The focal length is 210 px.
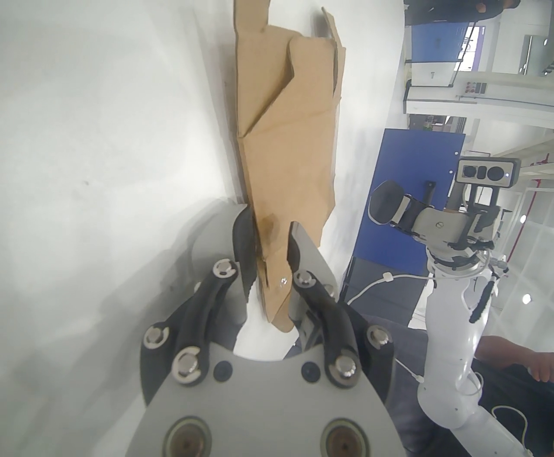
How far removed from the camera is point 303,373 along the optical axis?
5.8 centimetres

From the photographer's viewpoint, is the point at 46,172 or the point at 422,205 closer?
the point at 46,172

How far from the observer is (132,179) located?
65mm

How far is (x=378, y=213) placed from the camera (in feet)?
0.90

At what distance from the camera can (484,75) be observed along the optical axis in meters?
4.12

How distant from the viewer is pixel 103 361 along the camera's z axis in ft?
0.23

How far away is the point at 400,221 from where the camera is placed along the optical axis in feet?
0.90

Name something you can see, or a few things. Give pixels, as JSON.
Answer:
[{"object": "cardboard", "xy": [289, 142]}]

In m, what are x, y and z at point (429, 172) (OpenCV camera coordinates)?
(0.439, -0.151, 0.549)

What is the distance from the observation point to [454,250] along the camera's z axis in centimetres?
25.0

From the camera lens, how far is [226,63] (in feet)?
0.27

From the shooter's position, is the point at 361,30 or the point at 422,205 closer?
the point at 361,30

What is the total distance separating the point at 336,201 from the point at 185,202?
0.25 metres

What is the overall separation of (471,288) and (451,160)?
0.39 metres

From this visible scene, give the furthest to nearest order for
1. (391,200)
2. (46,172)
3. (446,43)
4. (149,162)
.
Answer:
(446,43), (391,200), (149,162), (46,172)

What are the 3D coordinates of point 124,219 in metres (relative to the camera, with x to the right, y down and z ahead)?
(-0.047, -0.003, 0.066)

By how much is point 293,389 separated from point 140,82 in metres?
0.10
